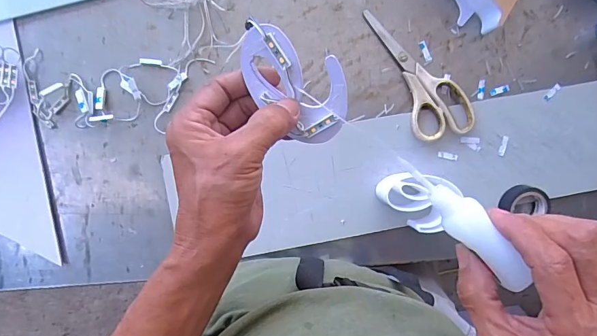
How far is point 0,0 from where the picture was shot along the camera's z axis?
1.502ft

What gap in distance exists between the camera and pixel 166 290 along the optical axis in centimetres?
25.3

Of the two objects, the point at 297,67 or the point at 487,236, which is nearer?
the point at 487,236

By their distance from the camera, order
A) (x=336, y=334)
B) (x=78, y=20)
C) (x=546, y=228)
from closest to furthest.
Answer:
(x=546, y=228), (x=336, y=334), (x=78, y=20)

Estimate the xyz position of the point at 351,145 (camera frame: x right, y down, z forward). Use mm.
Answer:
(65, -28, 481)

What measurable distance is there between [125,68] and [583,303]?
1.571 ft

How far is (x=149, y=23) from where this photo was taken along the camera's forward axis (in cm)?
46.4

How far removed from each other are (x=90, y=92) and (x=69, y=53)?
52mm

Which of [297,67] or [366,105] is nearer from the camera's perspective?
[297,67]

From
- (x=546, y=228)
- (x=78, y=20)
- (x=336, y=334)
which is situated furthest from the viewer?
(x=78, y=20)

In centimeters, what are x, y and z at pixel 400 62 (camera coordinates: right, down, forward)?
(12.5, -12.9, 47.6)

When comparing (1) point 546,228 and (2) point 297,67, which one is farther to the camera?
(2) point 297,67

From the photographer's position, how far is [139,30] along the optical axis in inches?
18.27

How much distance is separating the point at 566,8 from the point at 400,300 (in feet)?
1.451

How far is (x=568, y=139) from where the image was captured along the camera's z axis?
496 millimetres

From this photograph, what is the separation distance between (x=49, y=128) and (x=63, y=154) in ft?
0.109

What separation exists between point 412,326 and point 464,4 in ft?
1.292

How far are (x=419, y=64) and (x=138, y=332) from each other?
409mm

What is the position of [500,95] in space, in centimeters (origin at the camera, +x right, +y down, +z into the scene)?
(25.4, -9.1, 49.0)

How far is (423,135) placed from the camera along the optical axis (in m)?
0.470

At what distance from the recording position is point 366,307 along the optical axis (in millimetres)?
294

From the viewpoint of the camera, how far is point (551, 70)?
493 mm

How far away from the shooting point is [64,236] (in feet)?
1.525
